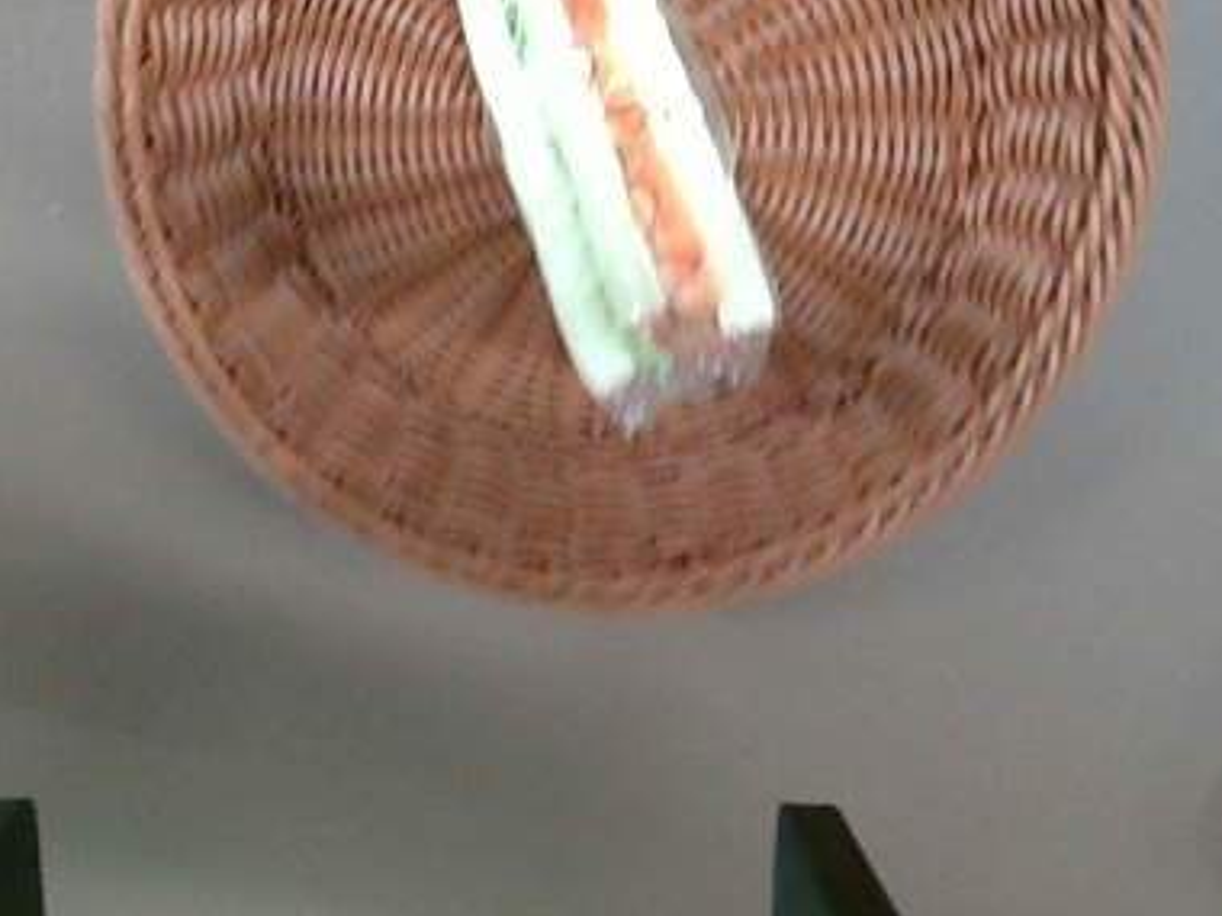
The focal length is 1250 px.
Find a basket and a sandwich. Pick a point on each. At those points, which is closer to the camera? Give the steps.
Basket: at (310, 377), depth ≈ 40.3 cm
Sandwich: at (606, 133), depth ≈ 30.8 cm
Depths: 30.8 < 40.3
Answer: sandwich
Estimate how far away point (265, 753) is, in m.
0.493
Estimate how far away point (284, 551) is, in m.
0.461
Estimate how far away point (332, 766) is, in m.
0.492
